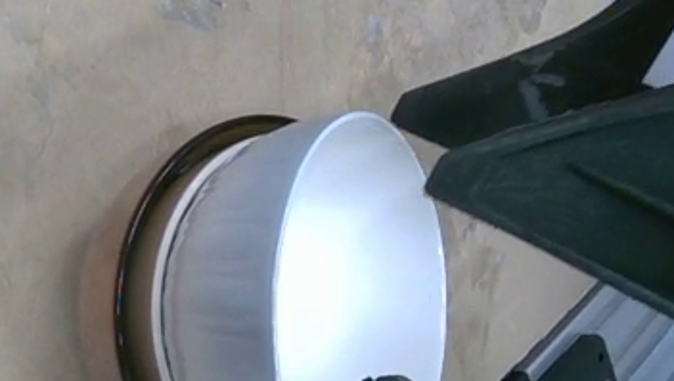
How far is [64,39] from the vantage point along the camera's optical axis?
29.7 cm

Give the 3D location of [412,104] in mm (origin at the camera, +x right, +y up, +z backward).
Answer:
(26, 31, -317)

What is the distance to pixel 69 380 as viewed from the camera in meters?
0.283

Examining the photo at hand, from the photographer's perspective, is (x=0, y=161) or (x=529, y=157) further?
(x=0, y=161)

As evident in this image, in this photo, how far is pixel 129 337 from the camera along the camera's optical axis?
23.0 cm

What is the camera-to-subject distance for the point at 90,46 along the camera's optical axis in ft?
1.001

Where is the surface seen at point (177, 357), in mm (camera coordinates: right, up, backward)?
(-44, -46, -221)

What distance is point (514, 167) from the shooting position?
8.94 inches

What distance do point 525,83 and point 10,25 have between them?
0.186 m

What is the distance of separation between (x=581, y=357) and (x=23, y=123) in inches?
14.64

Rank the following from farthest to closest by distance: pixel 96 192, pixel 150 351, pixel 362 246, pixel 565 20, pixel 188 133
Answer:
pixel 565 20, pixel 188 133, pixel 96 192, pixel 362 246, pixel 150 351

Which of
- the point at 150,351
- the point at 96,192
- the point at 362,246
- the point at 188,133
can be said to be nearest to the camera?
the point at 150,351

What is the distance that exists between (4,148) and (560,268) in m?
0.361

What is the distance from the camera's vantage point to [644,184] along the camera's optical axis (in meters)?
0.227

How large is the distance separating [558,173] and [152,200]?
113 mm

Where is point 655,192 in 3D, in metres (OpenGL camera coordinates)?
(0.080, -0.001, -0.228)

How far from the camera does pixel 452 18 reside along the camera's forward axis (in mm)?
474

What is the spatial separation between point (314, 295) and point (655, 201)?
99 mm

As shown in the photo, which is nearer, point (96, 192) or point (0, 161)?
point (0, 161)

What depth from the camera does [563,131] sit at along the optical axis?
8.80 inches

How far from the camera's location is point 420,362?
28.3cm

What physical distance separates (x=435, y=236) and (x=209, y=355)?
10.0 centimetres

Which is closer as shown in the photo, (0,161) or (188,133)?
(0,161)
